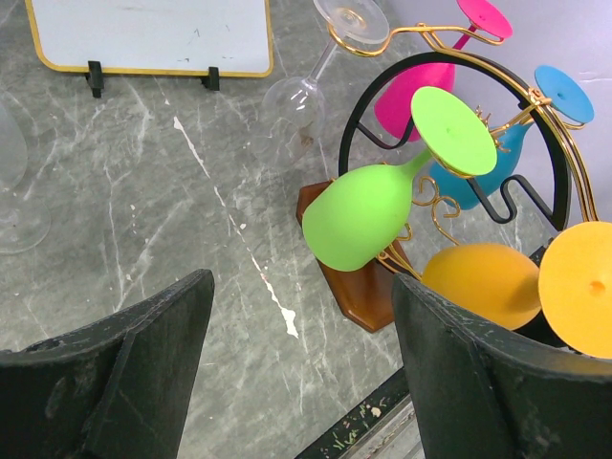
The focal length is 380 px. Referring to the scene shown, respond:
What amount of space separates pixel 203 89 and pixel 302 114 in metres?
0.235

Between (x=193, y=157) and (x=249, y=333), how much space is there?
0.764ft

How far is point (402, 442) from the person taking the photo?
0.437m

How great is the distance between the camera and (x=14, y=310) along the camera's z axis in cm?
33.9

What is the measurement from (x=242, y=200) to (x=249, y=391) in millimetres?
229

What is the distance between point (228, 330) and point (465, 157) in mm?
296

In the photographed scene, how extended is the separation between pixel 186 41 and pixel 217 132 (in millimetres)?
124

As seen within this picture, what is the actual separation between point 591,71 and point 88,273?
0.836 m

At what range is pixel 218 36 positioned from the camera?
514 mm

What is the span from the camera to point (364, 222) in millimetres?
312

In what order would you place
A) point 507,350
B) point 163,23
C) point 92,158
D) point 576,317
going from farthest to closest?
point 163,23
point 92,158
point 576,317
point 507,350

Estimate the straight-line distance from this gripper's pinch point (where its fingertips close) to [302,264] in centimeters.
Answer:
33.4

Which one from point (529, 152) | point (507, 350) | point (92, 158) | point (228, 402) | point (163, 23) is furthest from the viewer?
point (529, 152)

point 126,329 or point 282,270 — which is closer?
point 126,329

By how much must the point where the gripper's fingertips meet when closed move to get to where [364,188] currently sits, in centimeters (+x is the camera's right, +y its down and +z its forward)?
(4.8, -5.4, 15.7)

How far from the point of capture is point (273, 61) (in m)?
0.565

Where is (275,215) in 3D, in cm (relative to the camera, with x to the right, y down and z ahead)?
(-3.8, -2.2, 49.6)

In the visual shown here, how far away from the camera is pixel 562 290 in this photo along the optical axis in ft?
0.704

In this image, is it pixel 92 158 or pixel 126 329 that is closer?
pixel 126 329

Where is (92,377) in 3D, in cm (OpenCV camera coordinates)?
(-3.8, 2.6, 6.6)

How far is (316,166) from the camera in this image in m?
0.561

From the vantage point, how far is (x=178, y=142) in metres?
0.480

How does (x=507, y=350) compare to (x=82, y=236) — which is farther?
(x=82, y=236)

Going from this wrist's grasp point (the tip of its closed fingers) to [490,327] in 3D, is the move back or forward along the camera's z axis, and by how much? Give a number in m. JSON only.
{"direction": "back", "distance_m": 0.057}

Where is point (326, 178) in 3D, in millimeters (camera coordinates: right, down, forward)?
(32, -80, 560)

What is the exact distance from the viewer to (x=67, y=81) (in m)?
0.451

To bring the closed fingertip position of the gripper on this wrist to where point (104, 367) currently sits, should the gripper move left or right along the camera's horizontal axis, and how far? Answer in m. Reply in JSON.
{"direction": "left", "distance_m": 0.039}
